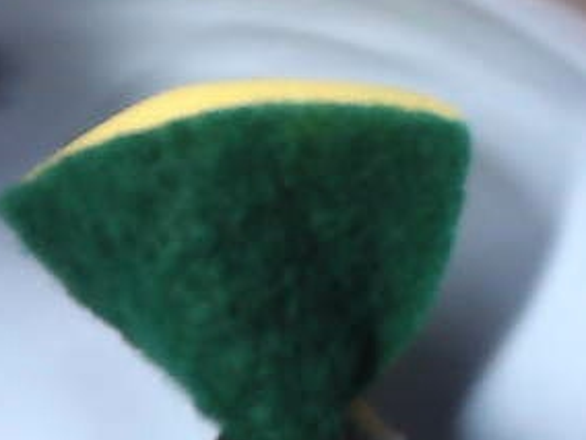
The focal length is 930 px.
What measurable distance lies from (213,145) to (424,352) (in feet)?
0.484

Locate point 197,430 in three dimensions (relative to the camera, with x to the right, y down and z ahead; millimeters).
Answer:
(-25, 54, 237)

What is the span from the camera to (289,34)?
238 mm

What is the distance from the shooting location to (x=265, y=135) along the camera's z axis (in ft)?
0.354

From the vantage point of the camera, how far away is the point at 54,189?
111mm

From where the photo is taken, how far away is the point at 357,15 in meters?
0.242

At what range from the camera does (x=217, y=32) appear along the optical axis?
238 mm

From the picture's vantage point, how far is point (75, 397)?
0.237 metres

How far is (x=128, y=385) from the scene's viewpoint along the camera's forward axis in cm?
23.9

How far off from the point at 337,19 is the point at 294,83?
121mm

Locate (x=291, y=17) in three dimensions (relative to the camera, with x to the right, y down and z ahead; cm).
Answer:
(0.0, -5.2, 23.9)

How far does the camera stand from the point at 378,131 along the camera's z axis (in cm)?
11.3

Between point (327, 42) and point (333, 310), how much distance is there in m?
0.140

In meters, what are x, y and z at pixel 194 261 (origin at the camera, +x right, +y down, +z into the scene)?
(-0.011, 0.005, 0.106)

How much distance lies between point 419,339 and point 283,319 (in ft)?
0.464

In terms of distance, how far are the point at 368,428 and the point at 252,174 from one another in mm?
36

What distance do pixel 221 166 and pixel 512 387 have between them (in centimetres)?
15.2

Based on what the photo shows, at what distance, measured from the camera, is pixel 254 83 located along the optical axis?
0.122 metres
